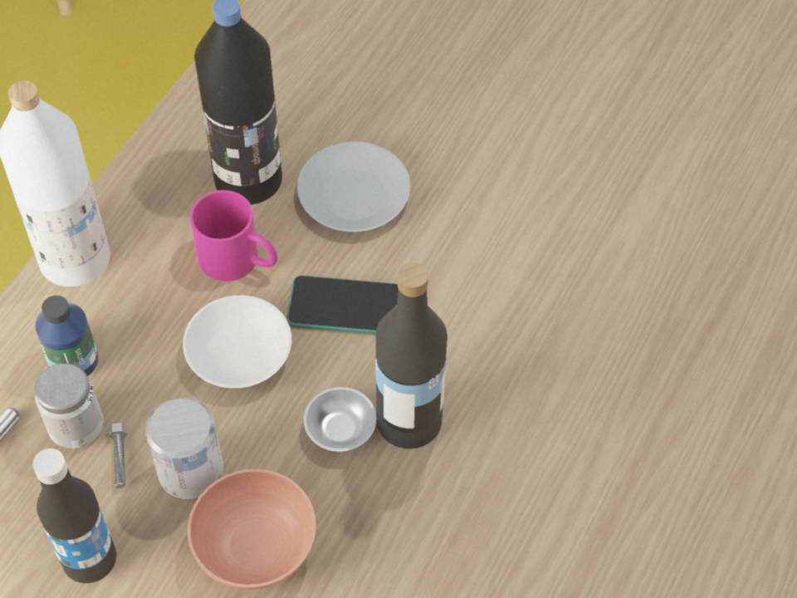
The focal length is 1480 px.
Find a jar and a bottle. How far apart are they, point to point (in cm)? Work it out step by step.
Jar: at (68, 405), depth ≈ 161.7 cm
Bottle: at (73, 520), depth ≈ 148.5 cm
Difference across the image ≈ 11.1 cm
Depth difference = 161.7 - 148.5 = 13.2 cm
Distance = sqrt(difference across the image^2 + depth difference^2) = sqrt(11.1^2 + 13.2^2) = 17.2 cm
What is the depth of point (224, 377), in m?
1.739
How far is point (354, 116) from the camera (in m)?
1.965
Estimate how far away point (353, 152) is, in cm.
191.2
